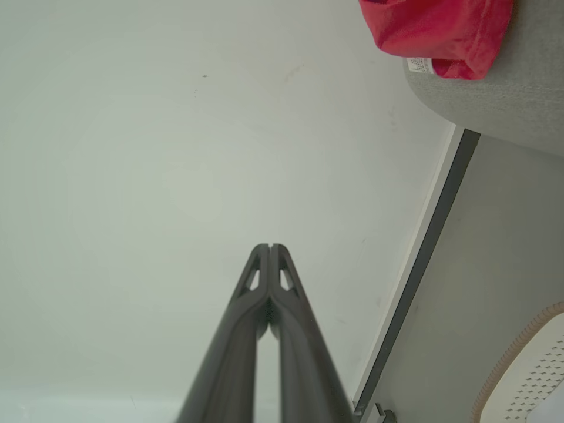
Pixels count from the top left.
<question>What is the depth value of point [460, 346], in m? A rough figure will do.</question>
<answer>Depth: 0.64 meters.</answer>
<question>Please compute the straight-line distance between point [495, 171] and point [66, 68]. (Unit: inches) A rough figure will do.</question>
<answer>About 34 inches apart.</answer>
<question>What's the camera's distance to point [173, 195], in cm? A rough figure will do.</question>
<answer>Its depth is about 65 centimeters.</answer>
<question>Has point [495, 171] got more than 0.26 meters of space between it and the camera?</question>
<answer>yep</answer>
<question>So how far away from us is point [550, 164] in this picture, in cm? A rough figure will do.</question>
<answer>Approximately 49 centimeters.</answer>
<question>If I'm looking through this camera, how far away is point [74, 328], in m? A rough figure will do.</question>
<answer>Its depth is about 0.78 meters.</answer>
